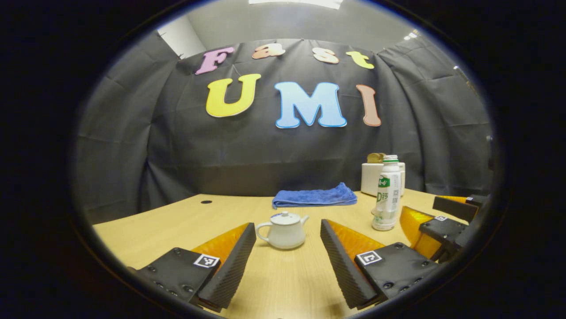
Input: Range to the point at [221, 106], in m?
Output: 0.690
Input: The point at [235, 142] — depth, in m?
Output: 0.682
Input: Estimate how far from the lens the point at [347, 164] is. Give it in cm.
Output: 67.7
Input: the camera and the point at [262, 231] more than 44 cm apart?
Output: nope
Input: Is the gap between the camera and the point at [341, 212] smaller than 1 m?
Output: yep
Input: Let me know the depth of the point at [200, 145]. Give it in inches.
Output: 26.8
